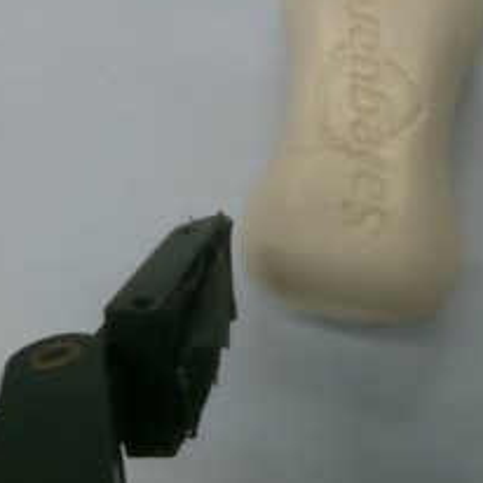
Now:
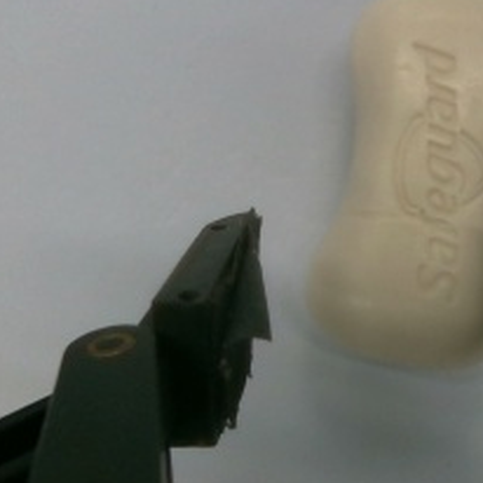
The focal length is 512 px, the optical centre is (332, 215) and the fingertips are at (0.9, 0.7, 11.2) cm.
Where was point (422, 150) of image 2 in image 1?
[345, 82]
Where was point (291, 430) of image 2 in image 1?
[241, 400]
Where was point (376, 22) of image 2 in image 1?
out of view
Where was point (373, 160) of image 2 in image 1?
[297, 96]
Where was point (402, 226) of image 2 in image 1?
[325, 161]
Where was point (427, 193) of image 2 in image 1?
[351, 125]
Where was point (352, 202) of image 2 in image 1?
[279, 142]
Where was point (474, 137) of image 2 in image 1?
[400, 66]
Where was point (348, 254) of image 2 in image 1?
[272, 195]
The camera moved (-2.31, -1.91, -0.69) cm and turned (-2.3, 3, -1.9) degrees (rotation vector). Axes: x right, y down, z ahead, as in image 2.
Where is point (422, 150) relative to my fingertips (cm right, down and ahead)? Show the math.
In image 1: (345, 82)
Lens distortion: small
Without the rotation = (345, 82) rotated by (2.3, -3, 1.9) degrees = (323, 60)
Shift in x = 323 - 422 = -99 px
Pixels from centre = 323 - 332 = -9 px
Depth = (focal length * move right - pixels from centre * move ahead) / shift = (512 * (-2.31) - (-9) * (-0.69)) / (-99) = (-1182.72 - 6.21) / (-99) = -1188.93 / (-99) = 12.0 cm
Right of the camera = (x - centre x) * depth / focal length = (422 - 332) * 12.0 / 512 = 2.1 cm
Down from the camera = (y - centre y) * depth / focal length = (150 - 215) * 12.0 / 512 = -1.5 cm
From the fingertips = (right, down, depth) - fingertips = (2.1, -1.5, 12.0) - (0.9, 0.7, 11.2) = (1.2, -2.2, 0.8) cm
Would the fingertips close on that exact spot? no
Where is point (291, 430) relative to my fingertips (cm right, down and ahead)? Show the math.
In image 1: (241, 400)
Lens distortion: small
Without the rotation = (241, 400) rotated by (2.3, -3, 1.9) degrees = (209, 375)
Shift in x = 209 - 291 = -82 px
Pixels from centre = 209 - 332 = -123 px
Depth = (focal length * move right - pixels from centre * move ahead) / shift = (512 * (-2.31) - (-123) * (-0.69)) / (-82) = (-1182.72 - 84.87) / (-82) = -1267.59 / (-82) = 15.5 cm
Right of the camera = (x - centre x) * depth / focal length = (291 - 332) * 15.5 / 512 = -1.2 cm
Down from the camera = (y - centre y) * depth / focal length = (430 - 215) * 15.5 / 512 = 6.5 cm
From the fingertips = (right, down, depth) - fingertips = (-1.2, 6.5, 15.5) - (0.9, 0.7, 11.2) = (-2.1, 5.8, 4.3) cm
Would the fingertips close on that exact spot? no
